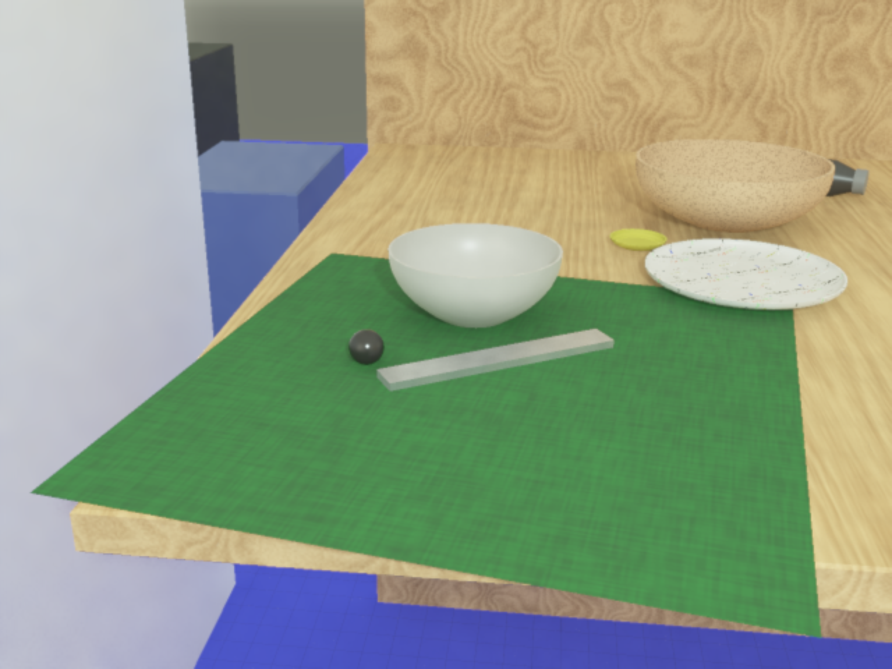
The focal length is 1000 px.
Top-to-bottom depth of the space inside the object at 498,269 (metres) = 0.054m
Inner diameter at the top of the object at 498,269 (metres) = 0.140m
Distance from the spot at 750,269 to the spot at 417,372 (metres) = 0.395m
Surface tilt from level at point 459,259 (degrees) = 55 degrees
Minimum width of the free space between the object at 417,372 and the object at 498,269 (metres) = 0.028m
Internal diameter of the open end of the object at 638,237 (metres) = 0.054m
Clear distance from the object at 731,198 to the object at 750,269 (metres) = 0.026m
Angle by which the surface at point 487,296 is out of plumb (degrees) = 19 degrees
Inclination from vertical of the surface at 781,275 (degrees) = 90 degrees
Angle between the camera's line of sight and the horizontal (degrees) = 23 degrees
